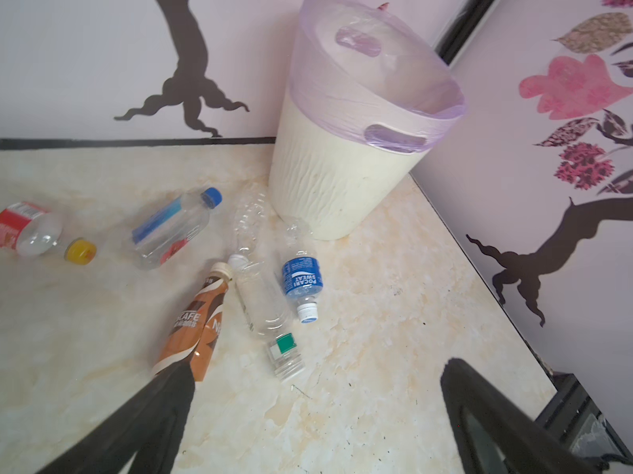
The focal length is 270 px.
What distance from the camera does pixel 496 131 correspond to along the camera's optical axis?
64.0 cm

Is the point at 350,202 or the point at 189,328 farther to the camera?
the point at 350,202

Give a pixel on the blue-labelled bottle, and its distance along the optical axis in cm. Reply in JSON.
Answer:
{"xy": [301, 279], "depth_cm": 41.7}

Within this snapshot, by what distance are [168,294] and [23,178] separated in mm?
277

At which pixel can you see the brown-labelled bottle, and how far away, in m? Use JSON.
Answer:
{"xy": [194, 324], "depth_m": 0.334}

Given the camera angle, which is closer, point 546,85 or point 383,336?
point 383,336

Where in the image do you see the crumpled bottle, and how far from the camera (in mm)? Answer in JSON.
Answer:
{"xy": [250, 222], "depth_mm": 503}

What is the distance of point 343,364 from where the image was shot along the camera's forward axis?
438 mm

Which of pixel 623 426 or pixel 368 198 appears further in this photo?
pixel 623 426

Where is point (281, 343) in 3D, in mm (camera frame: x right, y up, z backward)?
(-48, -138, -375)

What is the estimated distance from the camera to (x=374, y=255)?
57.5 cm

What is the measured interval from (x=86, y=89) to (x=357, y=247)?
552 mm

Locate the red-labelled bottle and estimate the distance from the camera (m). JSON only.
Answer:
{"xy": [19, 230], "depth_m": 0.312}

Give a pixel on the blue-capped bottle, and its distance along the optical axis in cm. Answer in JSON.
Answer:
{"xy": [171, 230], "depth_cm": 39.4}

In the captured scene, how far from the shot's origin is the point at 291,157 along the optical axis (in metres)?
0.42

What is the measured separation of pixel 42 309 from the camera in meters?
0.33

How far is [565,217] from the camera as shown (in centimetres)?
56.3

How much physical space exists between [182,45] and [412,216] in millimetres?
598

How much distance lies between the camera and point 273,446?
35.2 cm

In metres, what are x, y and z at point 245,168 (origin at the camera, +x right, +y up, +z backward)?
(-0.152, 0.140, -0.564)

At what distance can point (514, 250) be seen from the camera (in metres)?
0.66

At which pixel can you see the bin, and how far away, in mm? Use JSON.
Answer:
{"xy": [334, 180], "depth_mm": 398}

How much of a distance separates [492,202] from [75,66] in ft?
2.91
